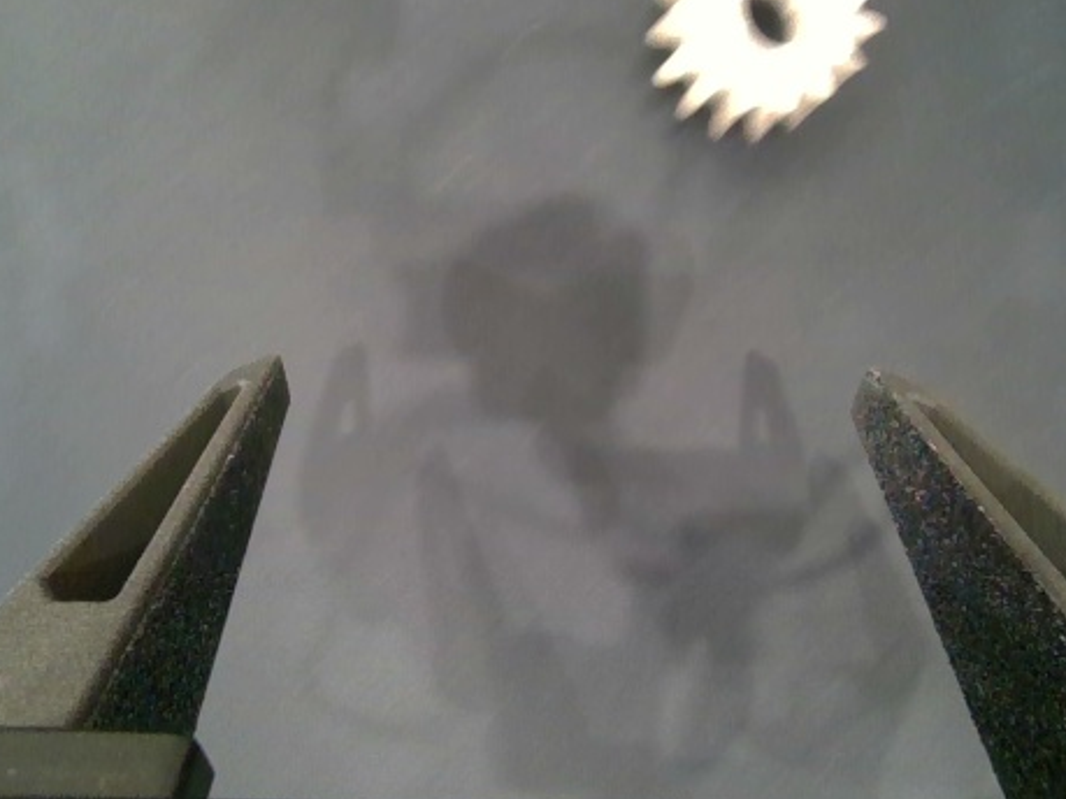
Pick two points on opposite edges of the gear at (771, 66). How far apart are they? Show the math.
Actual size ≈ 4.2 cm
Endpoints: (660, 66), (862, 66)
Size in pixels = 862 − 660 = 202 px
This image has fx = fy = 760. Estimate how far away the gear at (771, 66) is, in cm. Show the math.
Depth = focal length × actual size / size in pixels = 760 × 4.2 / 202 = 15.8 cm
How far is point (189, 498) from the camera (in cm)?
9.0
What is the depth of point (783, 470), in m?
0.199
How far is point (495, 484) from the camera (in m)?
0.198
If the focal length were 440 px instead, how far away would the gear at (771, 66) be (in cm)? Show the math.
Depth = focal length × actual size / size in pixels = 440 × 4.2 / 202 = 9.1 cm
